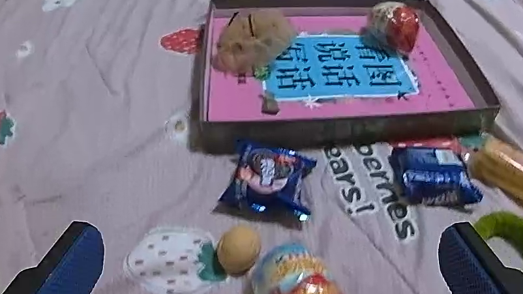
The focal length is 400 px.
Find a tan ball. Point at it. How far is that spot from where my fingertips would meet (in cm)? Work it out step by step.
Where the fingertips would meet: at (273, 213), depth: about 13.1 cm
Tan ball: at (239, 246), depth: about 26.2 cm
Ahead = object depth - fingertip depth = 26.2 - 13.1 = 13.1 cm
Right of the fingertips: about -2.3 cm
Down from the fingertips: about 5.9 cm
Straight-line distance = sqrt(ahead^2 + right^2 + down^2) = sqrt(13.1^2 + (-2.3)^2 + 5.9^2) = 14.6 cm
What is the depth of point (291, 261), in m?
0.231
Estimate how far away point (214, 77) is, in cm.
43.3
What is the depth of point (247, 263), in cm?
26.0
